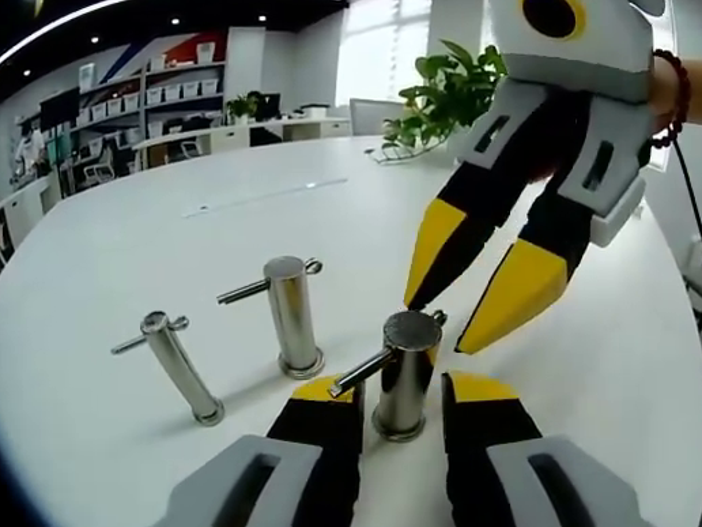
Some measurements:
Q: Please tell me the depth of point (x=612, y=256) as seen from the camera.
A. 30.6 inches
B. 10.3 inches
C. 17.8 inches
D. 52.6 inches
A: B
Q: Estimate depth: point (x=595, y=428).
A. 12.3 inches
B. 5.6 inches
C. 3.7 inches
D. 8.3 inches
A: C
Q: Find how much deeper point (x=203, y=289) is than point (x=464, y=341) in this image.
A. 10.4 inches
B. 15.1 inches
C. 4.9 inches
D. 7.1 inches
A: C
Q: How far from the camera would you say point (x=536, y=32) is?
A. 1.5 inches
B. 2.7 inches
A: B
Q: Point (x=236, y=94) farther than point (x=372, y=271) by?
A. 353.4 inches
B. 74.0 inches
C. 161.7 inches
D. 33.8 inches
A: C
